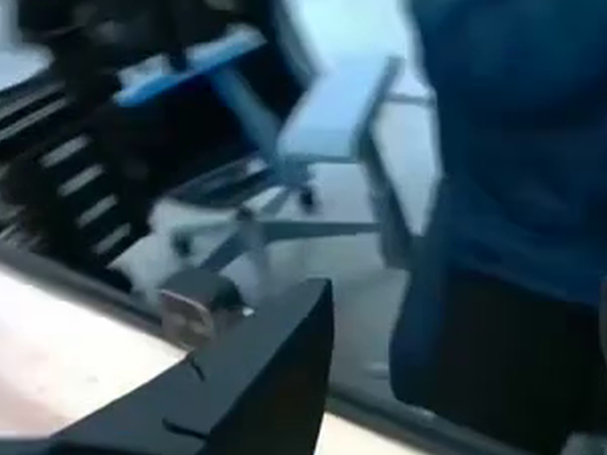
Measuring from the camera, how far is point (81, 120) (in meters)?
0.781

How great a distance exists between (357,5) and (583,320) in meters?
2.094

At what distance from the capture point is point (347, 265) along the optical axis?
1531 millimetres

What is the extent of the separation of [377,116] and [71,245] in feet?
1.303

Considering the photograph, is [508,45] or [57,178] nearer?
[508,45]

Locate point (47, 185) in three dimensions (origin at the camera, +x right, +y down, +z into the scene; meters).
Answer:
(-0.272, -0.048, 0.761)

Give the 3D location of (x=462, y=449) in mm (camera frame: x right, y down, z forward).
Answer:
(79, 109, 319)

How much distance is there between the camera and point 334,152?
81.3 centimetres

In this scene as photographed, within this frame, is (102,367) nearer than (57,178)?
Yes

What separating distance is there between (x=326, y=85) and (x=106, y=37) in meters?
0.408

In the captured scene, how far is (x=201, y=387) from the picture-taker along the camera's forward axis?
0.071m

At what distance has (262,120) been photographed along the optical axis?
117.6 centimetres

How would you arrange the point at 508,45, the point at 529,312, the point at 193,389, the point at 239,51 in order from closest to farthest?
the point at 193,389 < the point at 508,45 < the point at 529,312 < the point at 239,51

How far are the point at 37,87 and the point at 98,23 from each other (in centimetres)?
29.0

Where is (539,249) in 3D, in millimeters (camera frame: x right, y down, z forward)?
(220, 21, 586)

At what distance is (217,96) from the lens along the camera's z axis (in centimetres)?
114.5

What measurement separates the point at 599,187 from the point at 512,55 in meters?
0.137

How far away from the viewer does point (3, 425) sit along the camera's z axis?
42.5cm

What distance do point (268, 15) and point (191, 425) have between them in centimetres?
111.5

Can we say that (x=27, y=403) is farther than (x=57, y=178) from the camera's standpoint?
No

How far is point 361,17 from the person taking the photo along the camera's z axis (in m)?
2.333

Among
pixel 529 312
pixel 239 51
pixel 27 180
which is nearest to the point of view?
pixel 529 312

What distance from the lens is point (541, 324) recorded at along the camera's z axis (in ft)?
1.943
